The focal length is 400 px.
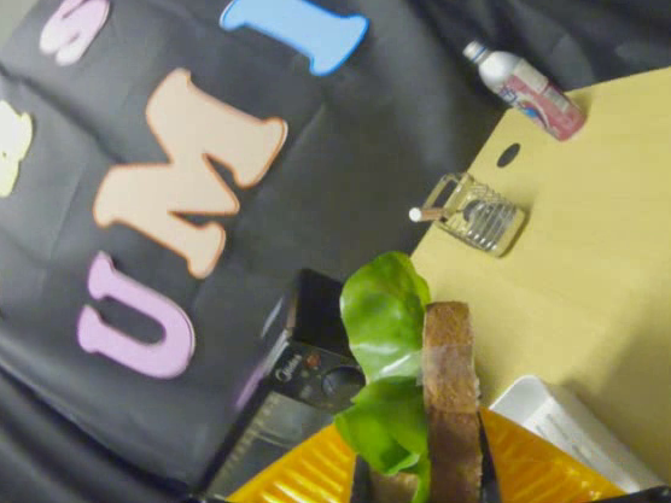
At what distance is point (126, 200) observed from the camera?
2.416 feet

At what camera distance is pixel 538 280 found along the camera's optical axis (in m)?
0.367

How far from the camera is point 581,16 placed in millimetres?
576

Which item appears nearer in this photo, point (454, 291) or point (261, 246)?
point (454, 291)

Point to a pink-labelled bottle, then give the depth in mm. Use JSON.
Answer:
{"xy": [526, 91], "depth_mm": 398}

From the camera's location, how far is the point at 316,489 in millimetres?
86

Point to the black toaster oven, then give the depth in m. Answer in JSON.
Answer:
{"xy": [304, 373], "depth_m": 0.280}

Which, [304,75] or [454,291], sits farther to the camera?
[304,75]

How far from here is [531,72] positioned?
1.285ft

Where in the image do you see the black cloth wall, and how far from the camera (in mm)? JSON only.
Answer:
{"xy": [418, 82], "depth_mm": 686}

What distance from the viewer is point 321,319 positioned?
0.333 metres

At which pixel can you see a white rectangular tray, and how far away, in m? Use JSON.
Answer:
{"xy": [569, 428], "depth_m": 0.203}

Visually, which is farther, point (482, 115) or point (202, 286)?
point (202, 286)

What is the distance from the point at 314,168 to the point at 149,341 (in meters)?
0.576

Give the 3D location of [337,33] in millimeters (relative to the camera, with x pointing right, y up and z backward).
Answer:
(-23, 486, -666)

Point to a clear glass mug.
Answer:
[476, 214]

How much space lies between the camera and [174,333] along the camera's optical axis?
2.680 feet

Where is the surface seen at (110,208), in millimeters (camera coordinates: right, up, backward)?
(-488, 103, -740)

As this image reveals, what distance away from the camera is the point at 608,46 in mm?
601

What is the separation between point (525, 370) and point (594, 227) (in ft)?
0.585

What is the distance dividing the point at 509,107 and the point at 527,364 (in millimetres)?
623

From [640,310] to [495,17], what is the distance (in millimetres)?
775
